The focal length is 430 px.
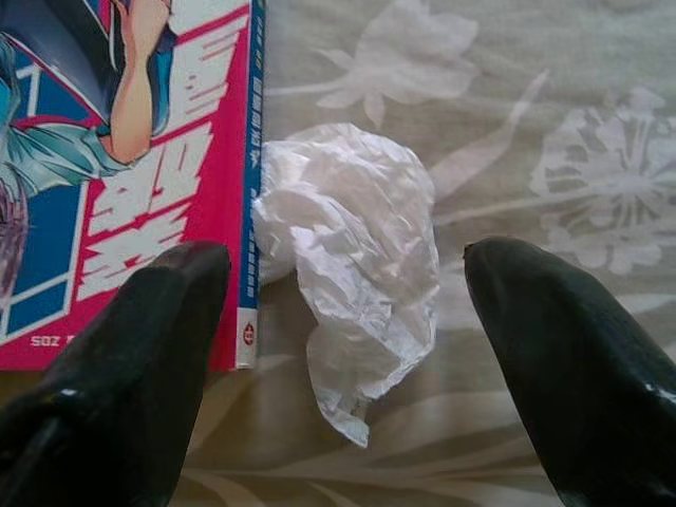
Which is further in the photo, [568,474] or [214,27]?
[214,27]

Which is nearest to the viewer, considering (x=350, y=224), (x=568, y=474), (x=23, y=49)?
(x=568, y=474)

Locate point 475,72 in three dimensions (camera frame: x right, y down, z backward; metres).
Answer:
(0.046, -0.059, -0.138)

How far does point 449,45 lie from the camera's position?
5.53 inches

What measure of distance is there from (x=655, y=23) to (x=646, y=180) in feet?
0.180

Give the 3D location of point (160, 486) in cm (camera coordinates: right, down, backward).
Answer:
(-2.7, 3.6, -6.5)

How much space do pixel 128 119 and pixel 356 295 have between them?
3.43 inches

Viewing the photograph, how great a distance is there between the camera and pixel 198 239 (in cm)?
11.6

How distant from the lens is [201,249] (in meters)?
0.090

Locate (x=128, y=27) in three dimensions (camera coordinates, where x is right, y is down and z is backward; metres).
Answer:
(-0.065, -0.071, -0.132)

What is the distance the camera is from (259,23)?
138mm

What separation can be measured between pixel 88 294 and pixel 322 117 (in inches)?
3.42

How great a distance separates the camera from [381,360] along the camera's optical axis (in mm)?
107

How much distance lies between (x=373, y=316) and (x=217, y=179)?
0.058 meters

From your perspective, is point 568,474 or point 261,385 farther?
point 261,385

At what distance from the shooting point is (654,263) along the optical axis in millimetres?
126

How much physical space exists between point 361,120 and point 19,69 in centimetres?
10.8

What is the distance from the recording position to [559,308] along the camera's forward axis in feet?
0.217

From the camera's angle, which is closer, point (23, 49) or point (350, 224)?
point (350, 224)

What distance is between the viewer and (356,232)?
0.364 ft

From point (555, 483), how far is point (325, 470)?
72 mm

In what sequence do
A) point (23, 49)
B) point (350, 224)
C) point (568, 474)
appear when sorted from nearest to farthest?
point (568, 474), point (350, 224), point (23, 49)

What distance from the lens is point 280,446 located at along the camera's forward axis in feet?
0.399
